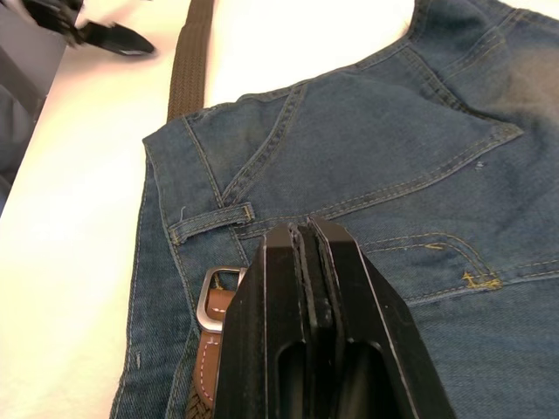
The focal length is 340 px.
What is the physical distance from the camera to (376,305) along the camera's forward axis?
6.2cm

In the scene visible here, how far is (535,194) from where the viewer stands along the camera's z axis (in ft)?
0.705

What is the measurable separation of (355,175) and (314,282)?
195 mm

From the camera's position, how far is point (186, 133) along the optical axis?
0.286 metres

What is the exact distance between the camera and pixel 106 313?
226mm

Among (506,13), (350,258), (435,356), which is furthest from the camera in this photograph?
(506,13)

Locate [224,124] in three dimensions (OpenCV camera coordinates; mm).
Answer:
(-45, -69, 286)

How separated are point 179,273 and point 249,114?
0.488 ft

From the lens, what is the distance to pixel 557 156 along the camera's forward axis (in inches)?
8.71

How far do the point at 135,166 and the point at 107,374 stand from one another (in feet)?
0.542

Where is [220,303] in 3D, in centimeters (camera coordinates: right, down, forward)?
(-3.1, 5.1, 18.2)

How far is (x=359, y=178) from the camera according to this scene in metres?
0.249

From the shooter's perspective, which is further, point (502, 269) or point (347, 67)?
point (347, 67)

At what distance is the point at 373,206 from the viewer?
0.764 feet

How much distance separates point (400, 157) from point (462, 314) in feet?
0.391

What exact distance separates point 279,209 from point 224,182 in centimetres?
4.7

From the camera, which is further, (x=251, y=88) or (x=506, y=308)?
(x=251, y=88)

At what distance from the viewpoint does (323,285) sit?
6.6 centimetres

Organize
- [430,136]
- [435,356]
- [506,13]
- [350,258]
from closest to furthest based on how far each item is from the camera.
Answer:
[350,258] → [435,356] → [430,136] → [506,13]

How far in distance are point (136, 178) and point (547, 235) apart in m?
0.297

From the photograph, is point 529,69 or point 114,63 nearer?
point 529,69

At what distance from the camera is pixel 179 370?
17.7 cm

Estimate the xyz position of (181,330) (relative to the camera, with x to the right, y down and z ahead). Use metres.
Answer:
(-0.056, 0.071, 0.196)
